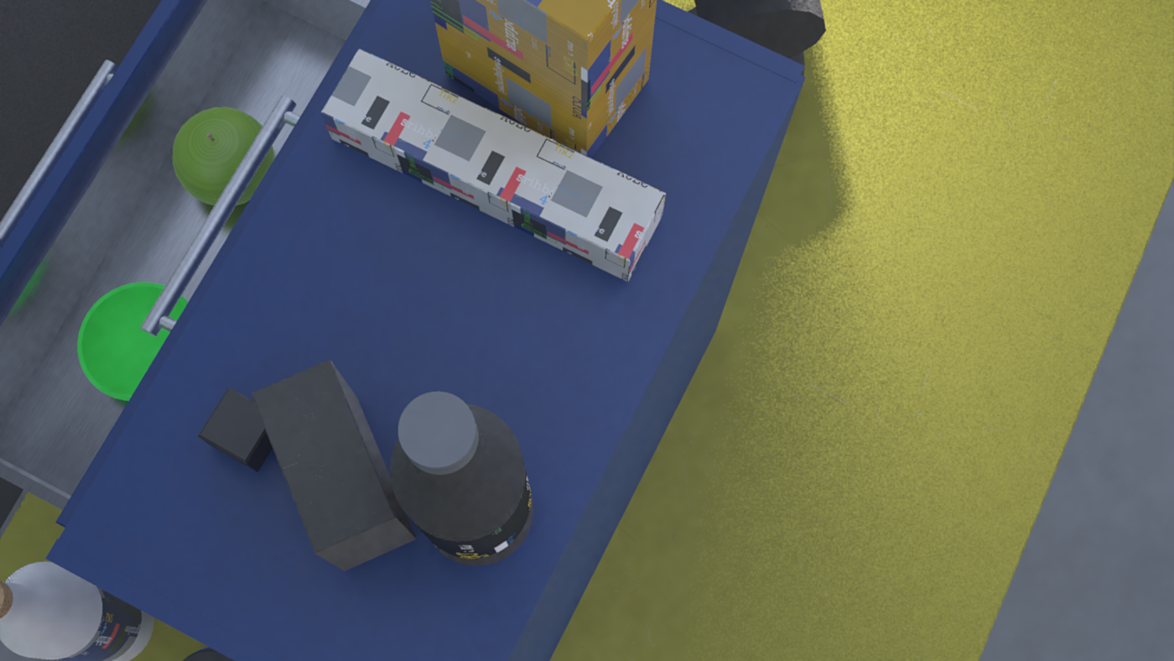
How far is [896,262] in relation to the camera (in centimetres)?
143.3

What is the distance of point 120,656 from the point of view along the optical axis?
1.29 meters

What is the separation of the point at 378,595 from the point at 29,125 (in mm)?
1105

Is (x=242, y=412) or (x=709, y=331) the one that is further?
(x=709, y=331)

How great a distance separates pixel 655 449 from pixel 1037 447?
0.37 metres

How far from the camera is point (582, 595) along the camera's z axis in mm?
1348

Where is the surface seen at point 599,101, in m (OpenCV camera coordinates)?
(0.006, -0.122, 0.772)

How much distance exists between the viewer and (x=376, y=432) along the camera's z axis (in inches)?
31.29

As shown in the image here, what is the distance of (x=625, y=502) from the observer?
1267 millimetres

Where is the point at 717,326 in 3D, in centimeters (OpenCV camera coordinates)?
(12.6, -0.4, 139.9)

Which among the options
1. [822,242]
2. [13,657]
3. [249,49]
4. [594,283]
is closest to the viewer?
[594,283]

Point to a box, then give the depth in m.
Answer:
[332, 466], 0.699 m

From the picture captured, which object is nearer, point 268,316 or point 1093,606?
point 268,316

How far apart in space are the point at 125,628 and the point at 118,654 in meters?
0.04

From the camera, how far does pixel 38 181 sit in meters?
1.01

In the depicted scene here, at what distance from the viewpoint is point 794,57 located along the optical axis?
1.45m

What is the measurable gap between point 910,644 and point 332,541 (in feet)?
2.61

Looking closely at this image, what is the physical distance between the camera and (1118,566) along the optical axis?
2.06 metres

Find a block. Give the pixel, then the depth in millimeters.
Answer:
(237, 430), 764 millimeters
